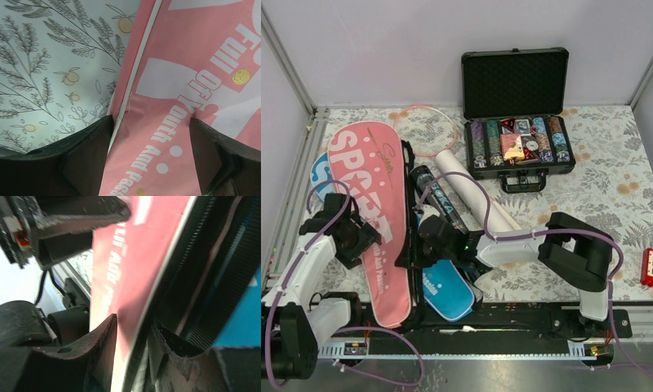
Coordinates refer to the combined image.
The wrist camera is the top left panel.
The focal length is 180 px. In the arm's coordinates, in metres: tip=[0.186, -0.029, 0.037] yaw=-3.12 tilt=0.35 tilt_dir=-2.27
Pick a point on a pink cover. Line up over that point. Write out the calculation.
Pink cover: at (209, 81)
Going straight down, the gripper lands at: (151, 120)
Gap right in the picture ≈ 0.045 m
Gap up in the picture ≈ 0.034 m
Picture right, in the arm's axes = (cos(yaw), sin(yaw)) = (cos(-3.12), sin(-3.12)) = (-1.000, -0.022)
Picture up, in the arm's axes = (-sin(yaw), cos(yaw)) = (0.022, -1.000)
Move = gap right × picture right + gap up × picture up = 0.045 × (-1.000, -0.022) + 0.034 × (0.022, -1.000) = (-0.044, -0.035) m
Target = tip + move = (0.186, -0.029) + (-0.044, -0.035) = (0.142, -0.064) m
Length of the move = √((-0.044)² + (-0.035)²) = 0.056 m
Lined up before the move (within 0.02 m)? 0.056 ≥ 0.02, so no
